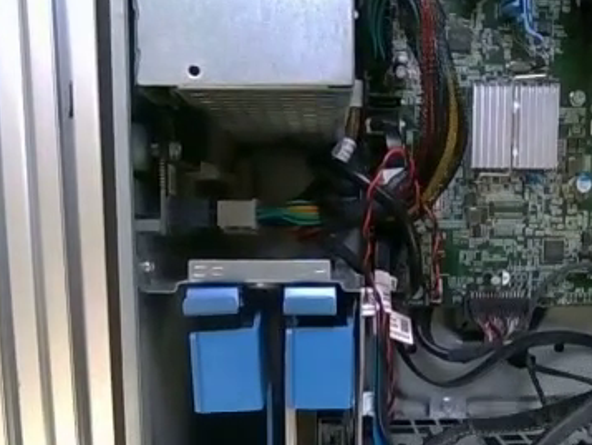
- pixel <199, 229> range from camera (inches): 9.3
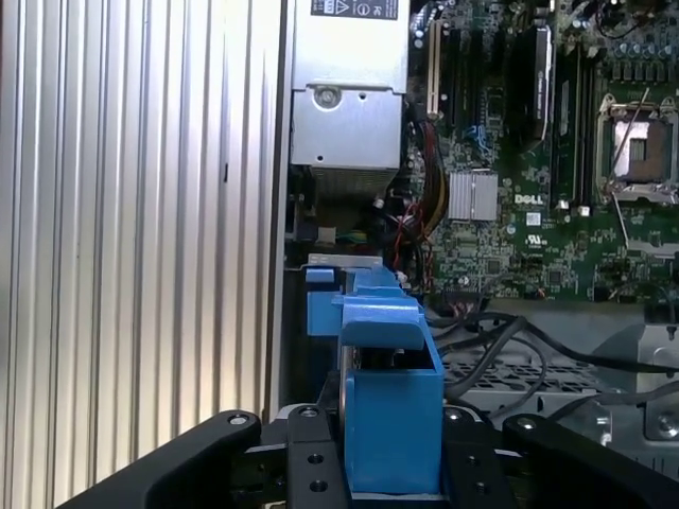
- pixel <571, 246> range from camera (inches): 15.1
